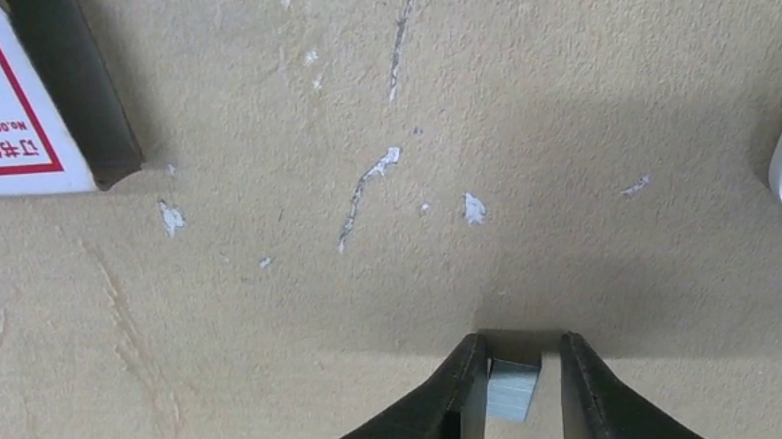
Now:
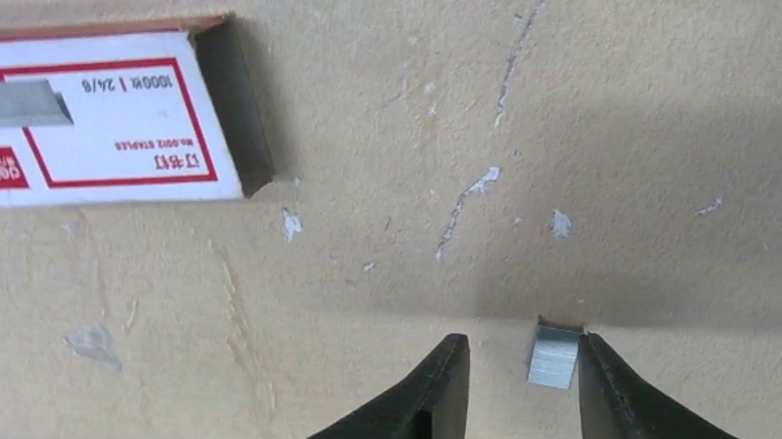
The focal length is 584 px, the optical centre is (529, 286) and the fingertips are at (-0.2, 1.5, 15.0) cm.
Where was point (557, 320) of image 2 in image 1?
[479, 315]
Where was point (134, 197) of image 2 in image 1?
out of view
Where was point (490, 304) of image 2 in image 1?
[404, 300]
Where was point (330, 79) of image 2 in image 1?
[194, 49]
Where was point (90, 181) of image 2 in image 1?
out of view
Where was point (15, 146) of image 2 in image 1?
out of view
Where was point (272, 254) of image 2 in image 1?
[154, 252]
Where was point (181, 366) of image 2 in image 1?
[67, 378]
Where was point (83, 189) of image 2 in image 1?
out of view
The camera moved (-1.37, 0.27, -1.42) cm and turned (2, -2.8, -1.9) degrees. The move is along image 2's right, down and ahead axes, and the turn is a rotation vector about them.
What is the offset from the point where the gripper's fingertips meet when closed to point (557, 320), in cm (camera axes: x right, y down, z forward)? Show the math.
Same point in image 1: (479, 315)
Lens distortion: small
With the camera's turn undone = (479, 315) rotated by (-2, 2.8, 1.9) degrees = (506, 334)
Shift in x = 506 - 557 = -51 px
Pixels from centre = 506 - 529 = -23 px
Depth = (focal length · move right - pixels from centre · move ahead) / shift = (584 · (-1.37) - (-23) · (-1.42)) / (-51) = (-800.08 - 32.66) / (-51) = -832.74 / (-51) = 16.3 cm
Right of the camera = (x - centre x) · depth / focal length = (557 - 529) · 16.3 / 584 = 0.8 cm
Down from the camera = (y - centre y) · depth / focal length = (320 - 286) · 16.3 / 584 = 0.9 cm
Offset = (right, down, depth) - fingertips = (0.8, 0.9, 16.3) - (-0.2, 1.5, 15.0) = (1.0, -0.6, 1.3) cm
Between the fingers? maybe
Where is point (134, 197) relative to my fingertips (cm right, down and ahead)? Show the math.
Same point in image 1: out of view, so can't triangulate
Depth by eye ≈ 13.5 cm
Right of the camera ≈ -9.3 cm
Down from the camera ≈ -2.1 cm
Offset = (right, down, depth) - fingertips = (-9.3, -2.1, 13.5) - (-0.2, 1.5, 15.0) = (-9.1, -3.6, -1.5) cm
Between the fingers? no
